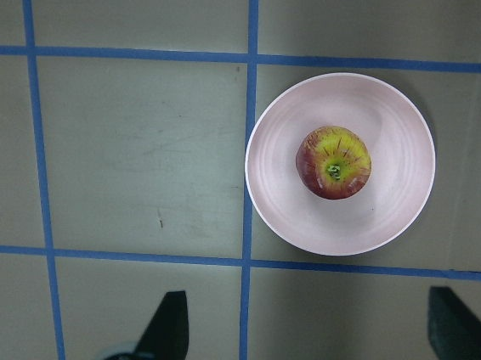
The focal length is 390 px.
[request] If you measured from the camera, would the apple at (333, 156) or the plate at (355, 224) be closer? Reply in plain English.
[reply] Of the apple at (333, 156) and the plate at (355, 224), the lower depth value goes to the apple.
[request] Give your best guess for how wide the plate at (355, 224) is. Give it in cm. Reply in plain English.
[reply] To fit around the plate at (355, 224), the fingers should spread 19.8 cm.
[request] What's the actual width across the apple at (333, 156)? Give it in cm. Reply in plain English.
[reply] The real-world width of the apple at (333, 156) is close to 7.1 cm.
